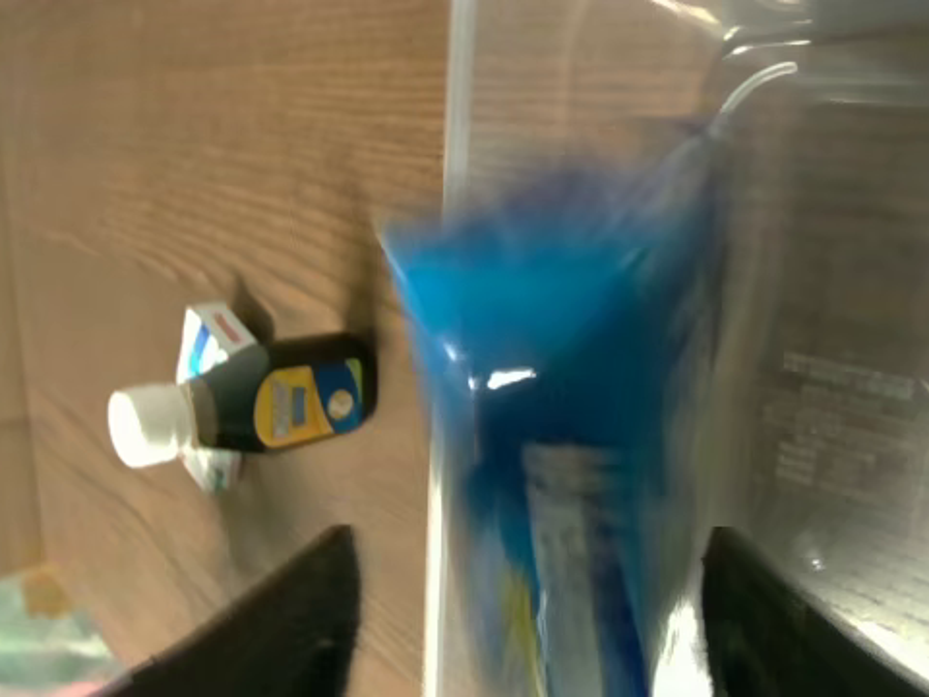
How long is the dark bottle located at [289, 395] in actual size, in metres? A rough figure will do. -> 0.11 metres
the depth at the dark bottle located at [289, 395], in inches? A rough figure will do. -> 11 inches
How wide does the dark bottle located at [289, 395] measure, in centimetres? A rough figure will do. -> 4 centimetres
